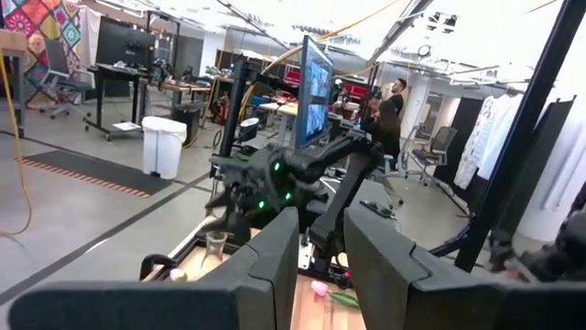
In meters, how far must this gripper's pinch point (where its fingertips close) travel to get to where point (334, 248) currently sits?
0.75

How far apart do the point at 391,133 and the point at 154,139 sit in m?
2.68

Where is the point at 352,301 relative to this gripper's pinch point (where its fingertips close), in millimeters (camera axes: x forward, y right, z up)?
(662, 139, -329)

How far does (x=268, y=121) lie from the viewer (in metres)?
4.79

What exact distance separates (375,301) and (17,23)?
5.91 meters

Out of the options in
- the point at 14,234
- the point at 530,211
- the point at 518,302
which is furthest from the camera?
the point at 530,211

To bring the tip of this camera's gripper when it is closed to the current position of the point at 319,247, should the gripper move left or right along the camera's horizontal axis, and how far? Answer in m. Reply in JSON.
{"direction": "right", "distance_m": 0.055}

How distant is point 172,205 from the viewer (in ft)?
8.97

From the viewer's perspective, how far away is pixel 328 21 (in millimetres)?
4793

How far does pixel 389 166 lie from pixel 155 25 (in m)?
4.51

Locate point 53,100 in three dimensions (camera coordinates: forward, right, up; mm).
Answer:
(4583, -3784, 1051)

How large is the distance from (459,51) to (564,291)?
575.3cm

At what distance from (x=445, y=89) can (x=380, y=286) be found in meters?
5.86

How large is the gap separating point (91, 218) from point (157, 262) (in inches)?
78.25

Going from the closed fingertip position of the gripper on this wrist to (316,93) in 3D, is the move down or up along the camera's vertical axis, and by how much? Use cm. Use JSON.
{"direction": "up", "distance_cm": 34.9}

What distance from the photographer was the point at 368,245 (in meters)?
0.08

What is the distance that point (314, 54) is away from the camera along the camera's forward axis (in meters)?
1.19

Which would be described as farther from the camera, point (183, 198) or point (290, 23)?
point (290, 23)

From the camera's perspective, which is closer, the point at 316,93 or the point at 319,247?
the point at 319,247

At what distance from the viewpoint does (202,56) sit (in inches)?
209.32

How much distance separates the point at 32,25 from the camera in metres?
4.23

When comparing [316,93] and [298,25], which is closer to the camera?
[316,93]

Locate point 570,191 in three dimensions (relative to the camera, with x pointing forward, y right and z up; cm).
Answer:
(345.1, 323.6, -27.5)

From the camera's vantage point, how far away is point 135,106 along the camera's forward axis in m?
4.49

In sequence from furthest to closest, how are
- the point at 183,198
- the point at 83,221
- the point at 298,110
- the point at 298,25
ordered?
the point at 298,25 → the point at 183,198 → the point at 83,221 → the point at 298,110

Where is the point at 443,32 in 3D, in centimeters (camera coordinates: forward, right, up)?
(473.2, 238.1, 217.4)

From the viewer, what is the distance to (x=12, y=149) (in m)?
3.06
